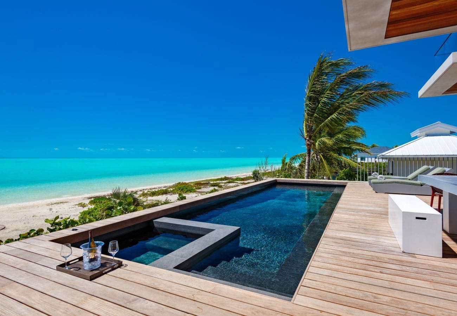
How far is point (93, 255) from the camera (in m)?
1.889
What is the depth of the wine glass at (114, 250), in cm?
200.6
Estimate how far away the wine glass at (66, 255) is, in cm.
188.4
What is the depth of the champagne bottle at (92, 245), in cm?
189.7
